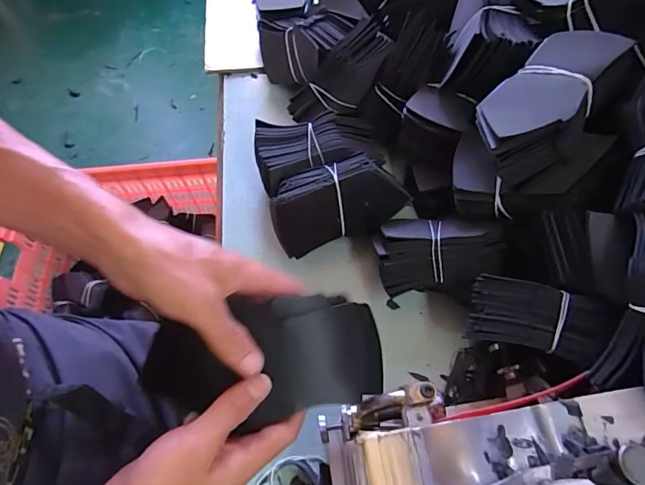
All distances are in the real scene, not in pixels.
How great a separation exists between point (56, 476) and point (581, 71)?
20.74 inches

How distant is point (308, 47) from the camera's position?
1.780ft

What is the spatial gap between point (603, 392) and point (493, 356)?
0.486 feet

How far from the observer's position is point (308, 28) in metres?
0.548

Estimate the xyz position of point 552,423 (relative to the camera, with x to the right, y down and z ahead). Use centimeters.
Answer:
(16.0, 12.5, 29.5)

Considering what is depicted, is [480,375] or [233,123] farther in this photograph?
[233,123]

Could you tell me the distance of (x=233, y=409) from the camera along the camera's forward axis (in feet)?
0.915

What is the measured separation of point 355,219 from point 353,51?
0.204m

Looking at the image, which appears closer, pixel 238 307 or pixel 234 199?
pixel 238 307

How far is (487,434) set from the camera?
0.955 feet

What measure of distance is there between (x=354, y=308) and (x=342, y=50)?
1.098 feet

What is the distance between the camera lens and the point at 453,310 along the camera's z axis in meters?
0.479

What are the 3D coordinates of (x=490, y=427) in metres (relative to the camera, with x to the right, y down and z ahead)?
(0.116, 0.127, 0.294)

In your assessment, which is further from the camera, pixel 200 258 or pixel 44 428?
pixel 44 428

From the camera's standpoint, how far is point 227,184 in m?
0.575

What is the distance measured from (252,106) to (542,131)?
41.3 centimetres

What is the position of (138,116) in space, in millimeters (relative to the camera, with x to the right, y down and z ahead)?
(-759, -518, 1796)

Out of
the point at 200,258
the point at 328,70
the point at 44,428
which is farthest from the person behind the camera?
the point at 328,70

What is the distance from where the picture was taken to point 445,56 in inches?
19.52

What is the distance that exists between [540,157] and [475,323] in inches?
6.33

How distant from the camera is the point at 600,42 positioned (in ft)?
1.199

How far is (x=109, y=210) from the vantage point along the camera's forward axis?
27.9 centimetres

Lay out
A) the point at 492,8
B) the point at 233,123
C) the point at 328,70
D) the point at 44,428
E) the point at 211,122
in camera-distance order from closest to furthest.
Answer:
the point at 44,428 < the point at 492,8 < the point at 328,70 < the point at 233,123 < the point at 211,122
